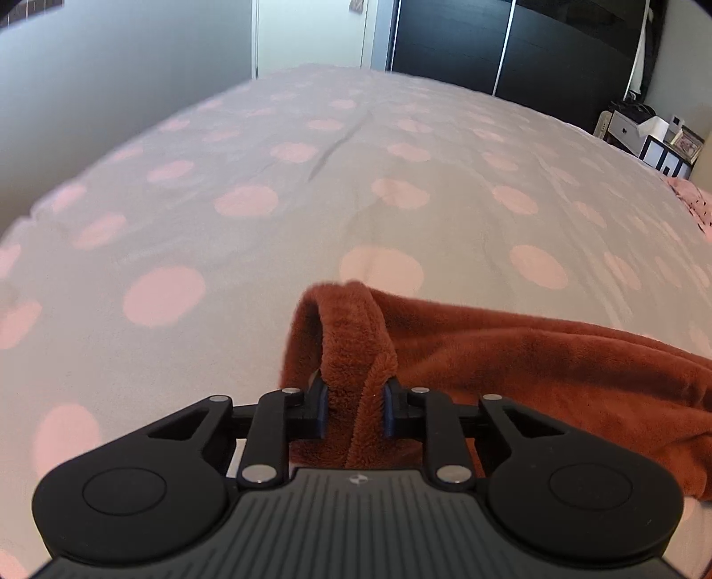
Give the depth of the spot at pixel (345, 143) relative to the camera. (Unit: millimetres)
481 mm
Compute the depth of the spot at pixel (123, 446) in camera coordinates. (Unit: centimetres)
5.7 cm
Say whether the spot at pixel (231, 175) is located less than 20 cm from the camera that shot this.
No
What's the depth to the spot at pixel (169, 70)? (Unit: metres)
1.167 m
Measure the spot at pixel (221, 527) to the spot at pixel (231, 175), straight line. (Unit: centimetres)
42.4 cm
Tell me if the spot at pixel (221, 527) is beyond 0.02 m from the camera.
Yes
